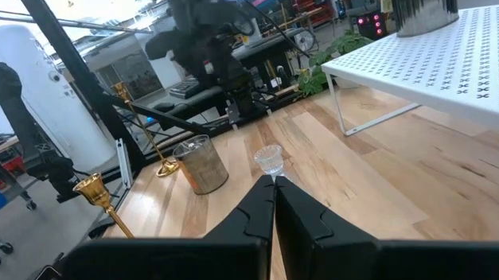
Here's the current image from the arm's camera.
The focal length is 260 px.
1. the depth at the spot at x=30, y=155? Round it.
75 centimetres
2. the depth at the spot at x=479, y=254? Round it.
3 centimetres
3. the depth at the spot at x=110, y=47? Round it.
373 centimetres
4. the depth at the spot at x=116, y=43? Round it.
373 centimetres
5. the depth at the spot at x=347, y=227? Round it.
6 centimetres
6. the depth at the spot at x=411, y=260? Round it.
4 centimetres
